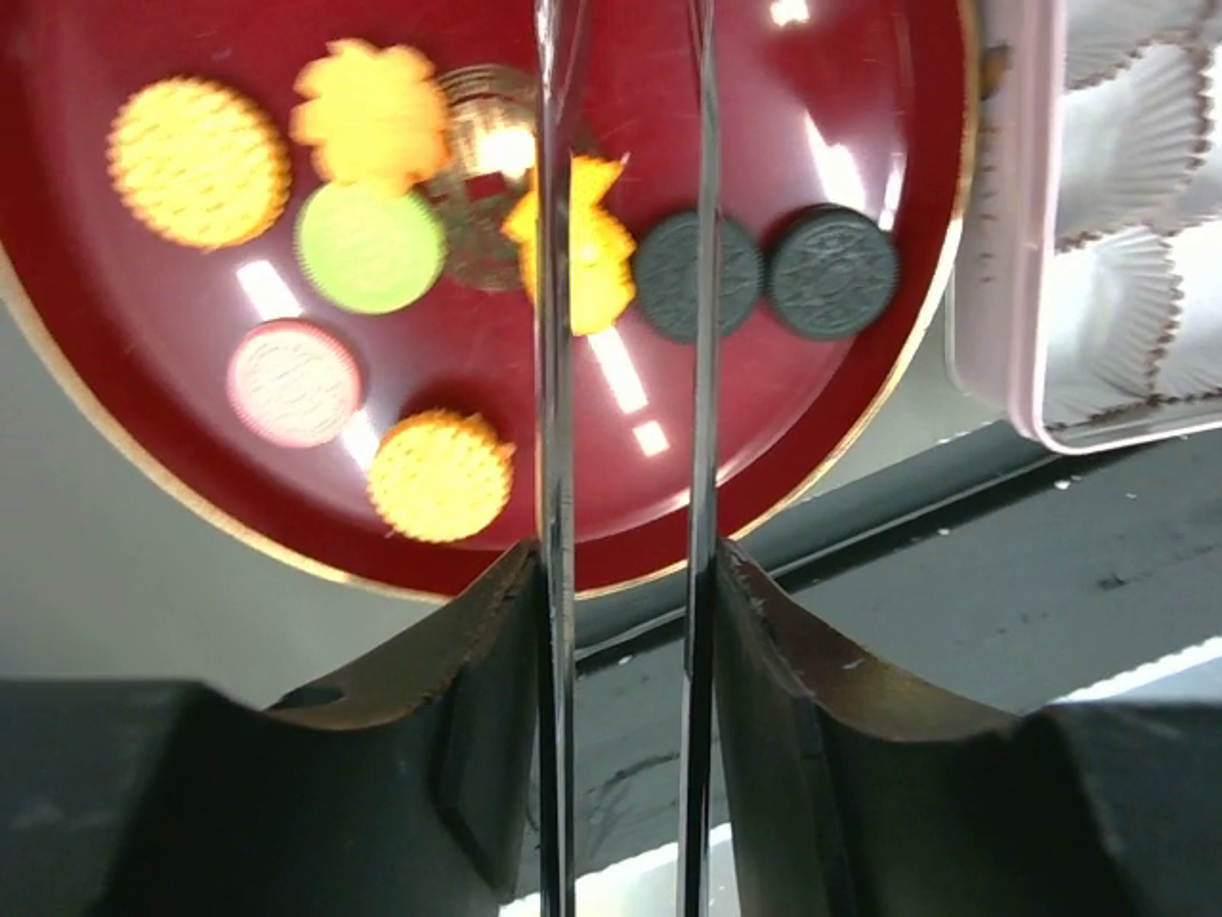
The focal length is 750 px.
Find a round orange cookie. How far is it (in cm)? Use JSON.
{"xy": [197, 161], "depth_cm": 22.6}
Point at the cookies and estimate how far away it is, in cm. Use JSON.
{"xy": [367, 247], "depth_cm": 24.2}
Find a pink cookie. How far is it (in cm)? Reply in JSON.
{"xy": [293, 379], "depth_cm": 26.1}
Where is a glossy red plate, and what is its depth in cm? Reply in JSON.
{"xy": [155, 316], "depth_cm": 25.5}
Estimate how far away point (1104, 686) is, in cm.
35.6
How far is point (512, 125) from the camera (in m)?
0.240
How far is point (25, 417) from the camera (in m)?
0.268
